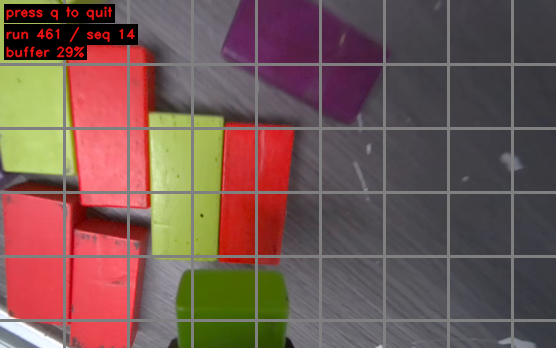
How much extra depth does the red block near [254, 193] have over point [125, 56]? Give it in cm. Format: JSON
{"estimate_cm": 2.2}

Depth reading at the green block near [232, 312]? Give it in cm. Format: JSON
{"estimate_cm": 6.9}

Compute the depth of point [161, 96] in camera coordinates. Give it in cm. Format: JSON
{"estimate_cm": 11.4}

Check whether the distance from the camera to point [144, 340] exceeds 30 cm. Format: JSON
{"estimate": false}

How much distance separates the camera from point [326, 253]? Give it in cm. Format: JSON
{"estimate_cm": 14.2}

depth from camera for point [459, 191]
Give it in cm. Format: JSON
{"estimate_cm": 14.5}

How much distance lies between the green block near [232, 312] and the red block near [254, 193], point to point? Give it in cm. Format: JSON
{"estimate_cm": 5.5}

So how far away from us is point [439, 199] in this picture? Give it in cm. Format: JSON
{"estimate_cm": 14.5}

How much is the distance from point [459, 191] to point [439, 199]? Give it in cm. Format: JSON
{"estimate_cm": 0.9}

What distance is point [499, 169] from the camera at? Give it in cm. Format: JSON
{"estimate_cm": 14.6}

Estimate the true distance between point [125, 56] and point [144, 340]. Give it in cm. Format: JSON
{"estimate_cm": 13.4}

